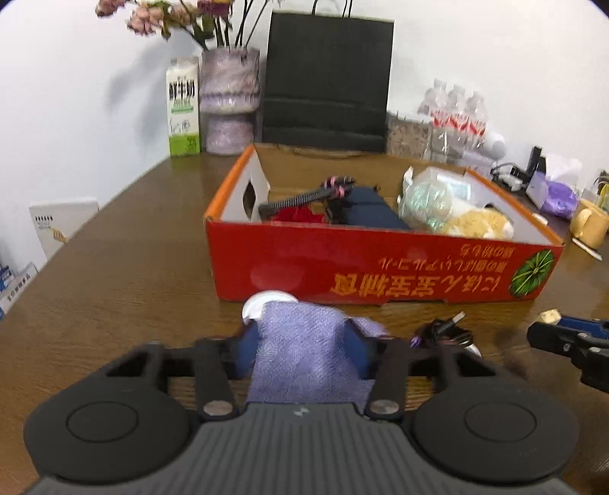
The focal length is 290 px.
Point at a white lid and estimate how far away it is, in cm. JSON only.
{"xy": [252, 308], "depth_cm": 19.0}
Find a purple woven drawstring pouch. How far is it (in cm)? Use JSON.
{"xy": [303, 365], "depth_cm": 13.5}
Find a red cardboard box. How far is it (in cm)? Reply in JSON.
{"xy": [314, 262], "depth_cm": 19.1}
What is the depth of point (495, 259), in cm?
19.5
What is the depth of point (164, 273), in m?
0.242
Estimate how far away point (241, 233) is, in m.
0.177
